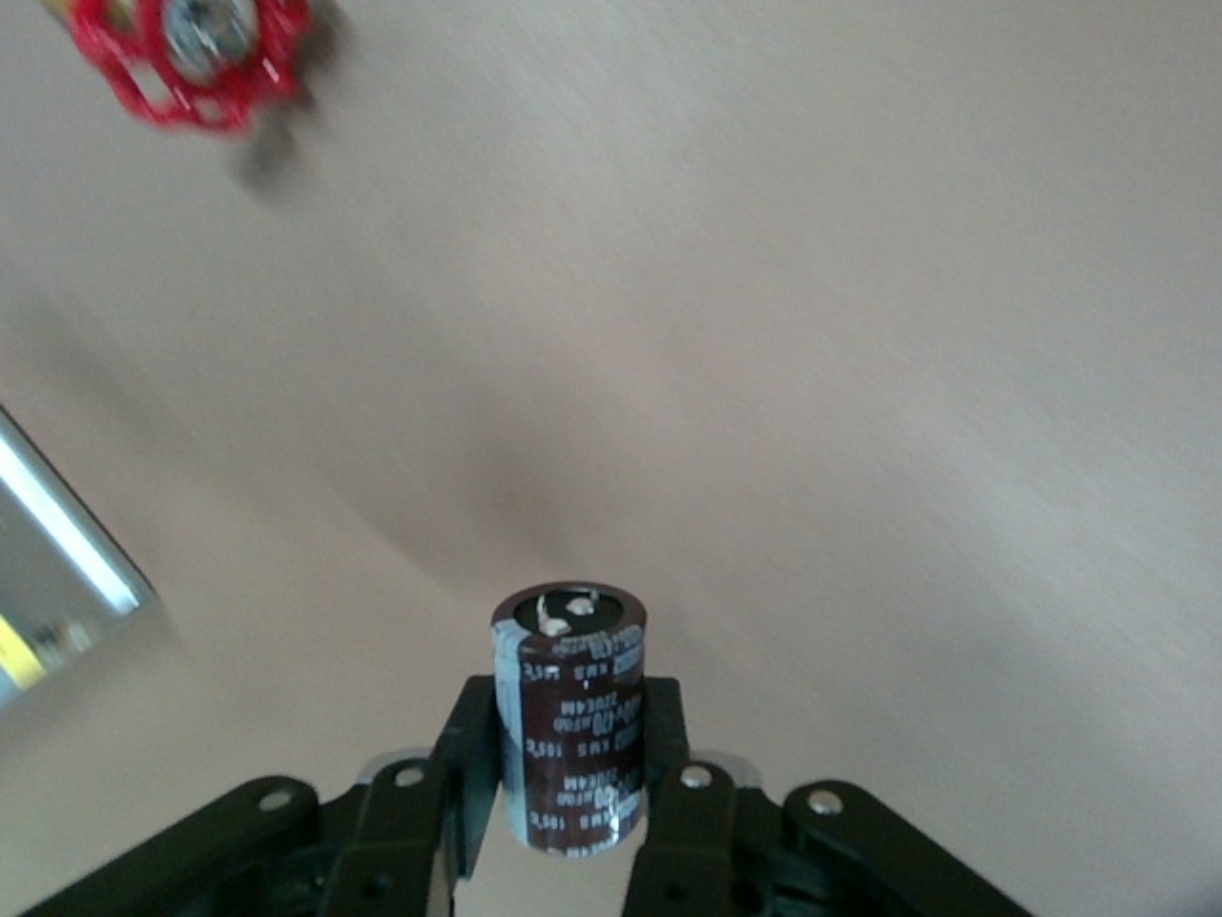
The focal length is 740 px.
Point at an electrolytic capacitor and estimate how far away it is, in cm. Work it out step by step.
Location: (566, 639)
Edges: (569, 583), (569, 854)
Size in the image = 854 - 583 = 271 px
Real size ≈ 5.2 cm
Depth = focal length · real size / size in the image = 740 · 5.2 / 271 = 14.2 cm
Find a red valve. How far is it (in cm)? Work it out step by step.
Location: (210, 94)
Edges: (96, 66), (291, 66)
Size in the image = 291 - 96 = 195 px
Real size ≈ 4.2 cm
Depth = focal length · real size / size in the image = 740 · 4.2 / 195 = 15.9 cm
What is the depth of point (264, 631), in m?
0.233
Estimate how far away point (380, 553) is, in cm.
22.2
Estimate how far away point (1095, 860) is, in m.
0.224
